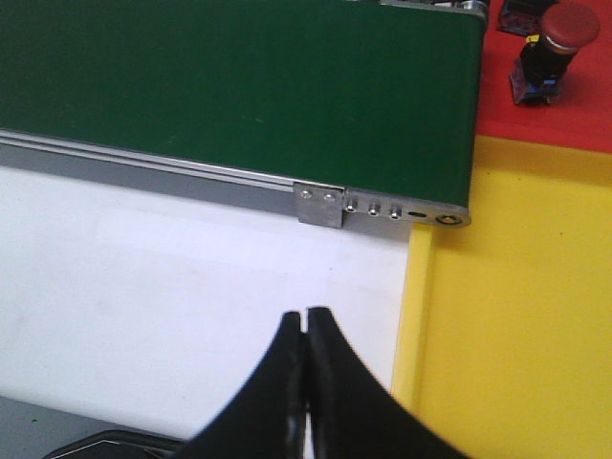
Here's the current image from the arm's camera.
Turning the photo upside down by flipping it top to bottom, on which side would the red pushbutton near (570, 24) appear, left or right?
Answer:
right
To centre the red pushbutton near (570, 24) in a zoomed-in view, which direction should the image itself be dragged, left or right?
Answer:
left
